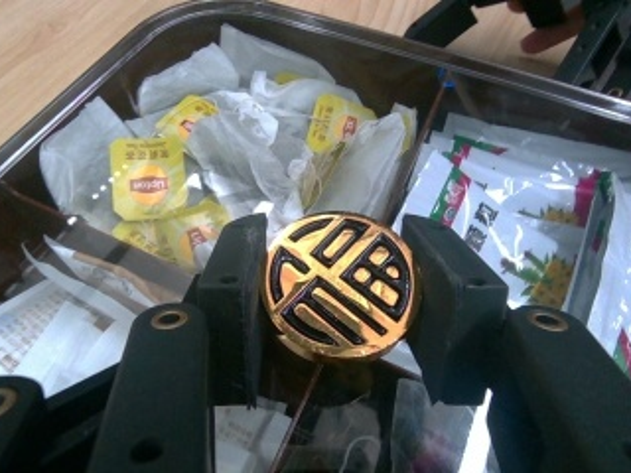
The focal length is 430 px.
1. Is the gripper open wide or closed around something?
Closed around something
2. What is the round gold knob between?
The two black gripper jaws
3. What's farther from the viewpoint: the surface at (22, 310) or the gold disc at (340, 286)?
The surface at (22, 310).
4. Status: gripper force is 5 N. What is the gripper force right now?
The gripper force is 5 N.
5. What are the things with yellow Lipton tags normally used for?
They are used for making tea by steeping them in hot water.
